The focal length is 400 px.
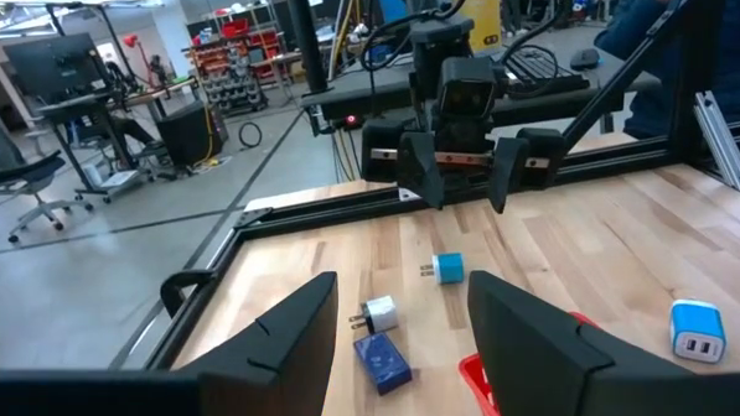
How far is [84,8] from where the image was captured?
440.2cm

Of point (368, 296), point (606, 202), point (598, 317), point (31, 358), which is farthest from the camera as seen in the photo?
point (31, 358)

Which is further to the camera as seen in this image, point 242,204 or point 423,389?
point 242,204

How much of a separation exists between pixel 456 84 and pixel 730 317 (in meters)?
0.321

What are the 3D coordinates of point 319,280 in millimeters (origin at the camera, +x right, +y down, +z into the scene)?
(-12, 18, 97)

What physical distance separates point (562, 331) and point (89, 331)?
2.565 metres

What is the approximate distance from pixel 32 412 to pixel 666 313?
18.25 inches

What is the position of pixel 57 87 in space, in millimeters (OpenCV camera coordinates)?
(-2711, -1048, 3458)

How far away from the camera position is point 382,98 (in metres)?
0.946

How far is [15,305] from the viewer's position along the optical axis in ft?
8.090

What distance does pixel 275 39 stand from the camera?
512.9cm

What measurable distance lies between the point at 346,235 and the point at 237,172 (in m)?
3.431

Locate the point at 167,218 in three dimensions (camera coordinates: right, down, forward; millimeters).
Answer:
(-1614, 85, 3187)

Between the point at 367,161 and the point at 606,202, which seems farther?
the point at 606,202

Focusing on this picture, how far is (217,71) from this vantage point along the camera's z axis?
16.375ft

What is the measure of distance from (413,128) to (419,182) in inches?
2.24

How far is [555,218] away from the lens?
0.553 m

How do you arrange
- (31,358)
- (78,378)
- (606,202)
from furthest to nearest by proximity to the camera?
(31,358), (606,202), (78,378)

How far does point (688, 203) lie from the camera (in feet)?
1.707

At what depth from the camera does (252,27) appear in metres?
4.993

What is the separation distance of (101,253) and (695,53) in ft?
11.138

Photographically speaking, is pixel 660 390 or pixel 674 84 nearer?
pixel 660 390

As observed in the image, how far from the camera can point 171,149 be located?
3.959m
